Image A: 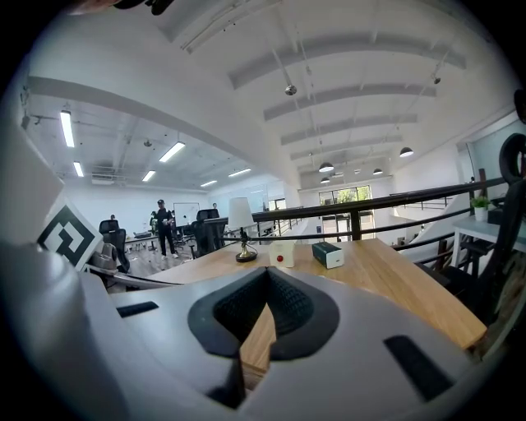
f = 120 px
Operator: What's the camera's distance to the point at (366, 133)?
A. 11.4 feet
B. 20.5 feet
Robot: A
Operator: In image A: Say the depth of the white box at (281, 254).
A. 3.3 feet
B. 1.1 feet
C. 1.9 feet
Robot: C
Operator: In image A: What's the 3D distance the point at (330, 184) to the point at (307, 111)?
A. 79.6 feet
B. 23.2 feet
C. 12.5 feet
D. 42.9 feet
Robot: C
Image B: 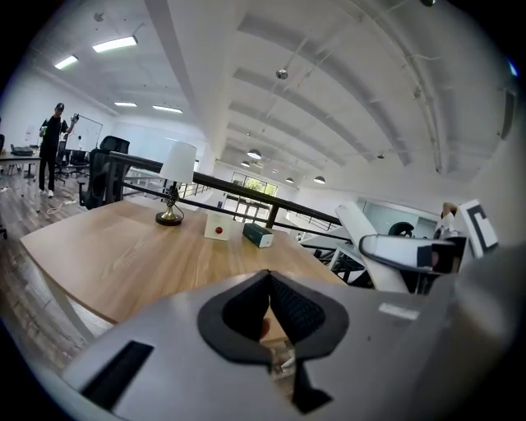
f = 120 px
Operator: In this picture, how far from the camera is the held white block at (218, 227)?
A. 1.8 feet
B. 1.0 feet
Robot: A
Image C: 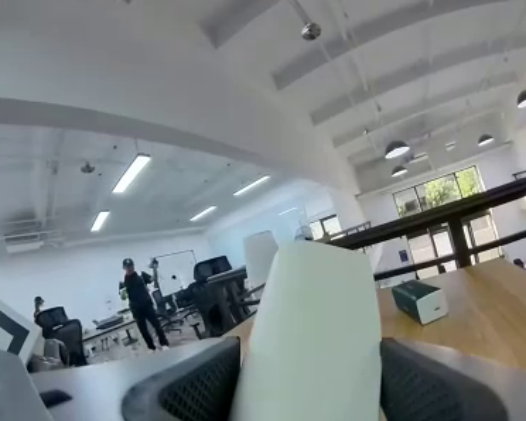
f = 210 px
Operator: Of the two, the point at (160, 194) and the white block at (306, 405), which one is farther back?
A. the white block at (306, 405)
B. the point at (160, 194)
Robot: B
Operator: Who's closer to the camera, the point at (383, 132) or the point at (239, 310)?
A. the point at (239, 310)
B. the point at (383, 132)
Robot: A
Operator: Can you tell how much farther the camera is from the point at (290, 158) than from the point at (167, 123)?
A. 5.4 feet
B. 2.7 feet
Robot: A
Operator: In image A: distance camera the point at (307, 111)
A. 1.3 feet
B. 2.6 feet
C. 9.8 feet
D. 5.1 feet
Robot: C
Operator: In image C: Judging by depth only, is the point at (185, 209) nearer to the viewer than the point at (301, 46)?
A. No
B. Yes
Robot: A
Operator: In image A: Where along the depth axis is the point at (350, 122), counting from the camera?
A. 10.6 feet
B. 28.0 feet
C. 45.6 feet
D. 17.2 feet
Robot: A
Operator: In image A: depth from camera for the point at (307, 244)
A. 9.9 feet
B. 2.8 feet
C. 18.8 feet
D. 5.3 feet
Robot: B
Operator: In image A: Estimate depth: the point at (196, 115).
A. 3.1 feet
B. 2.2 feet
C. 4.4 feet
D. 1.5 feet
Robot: C
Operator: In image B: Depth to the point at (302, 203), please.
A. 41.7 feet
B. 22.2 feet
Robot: B
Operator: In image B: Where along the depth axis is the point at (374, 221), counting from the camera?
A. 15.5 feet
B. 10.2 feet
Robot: A
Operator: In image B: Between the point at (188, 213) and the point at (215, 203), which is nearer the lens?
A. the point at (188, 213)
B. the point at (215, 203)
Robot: A
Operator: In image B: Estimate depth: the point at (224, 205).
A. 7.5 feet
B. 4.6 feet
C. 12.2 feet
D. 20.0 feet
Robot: D
